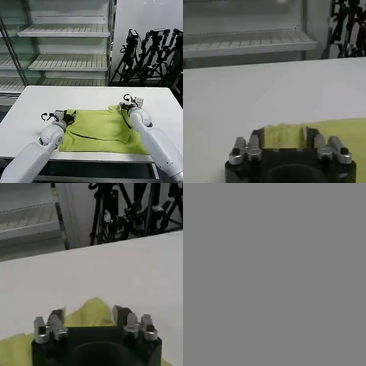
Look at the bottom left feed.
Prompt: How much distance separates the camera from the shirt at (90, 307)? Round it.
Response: The distance between the camera and the shirt at (90, 307) comes out to 0.23 metres.

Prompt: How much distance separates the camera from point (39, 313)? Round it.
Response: The distance between the camera and point (39, 313) comes out to 0.24 metres.

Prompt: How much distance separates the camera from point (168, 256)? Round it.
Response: The distance between the camera and point (168, 256) comes out to 0.31 metres.

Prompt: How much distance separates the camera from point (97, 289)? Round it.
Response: The distance between the camera and point (97, 289) comes out to 0.27 metres.

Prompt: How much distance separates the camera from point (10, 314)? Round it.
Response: The distance between the camera and point (10, 314) comes out to 0.25 metres.

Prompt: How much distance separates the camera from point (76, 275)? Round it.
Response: The distance between the camera and point (76, 275) comes out to 0.31 metres.

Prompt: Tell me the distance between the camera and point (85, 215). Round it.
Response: The camera sees point (85, 215) at a depth of 1.23 metres.

